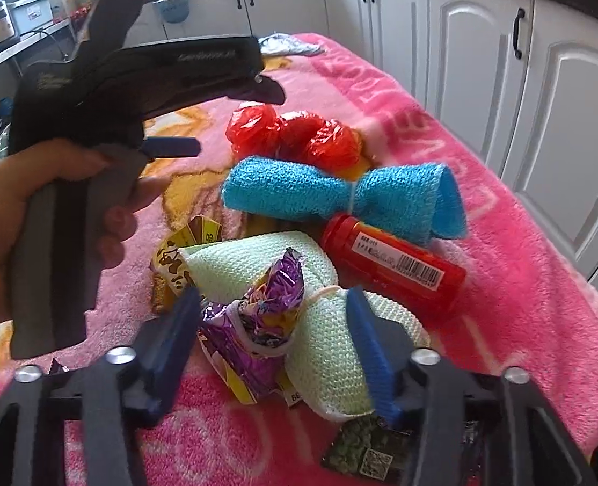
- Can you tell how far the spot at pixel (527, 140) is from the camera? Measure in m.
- roughly 0.661 m
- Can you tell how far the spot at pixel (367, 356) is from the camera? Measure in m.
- roughly 0.099 m
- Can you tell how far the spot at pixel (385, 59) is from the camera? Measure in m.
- roughly 1.165 m
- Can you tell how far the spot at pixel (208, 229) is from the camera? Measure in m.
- roughly 0.204 m
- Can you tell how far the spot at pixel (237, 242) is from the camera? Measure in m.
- roughly 0.187 m
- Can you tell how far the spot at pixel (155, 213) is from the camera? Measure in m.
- roughly 0.279 m
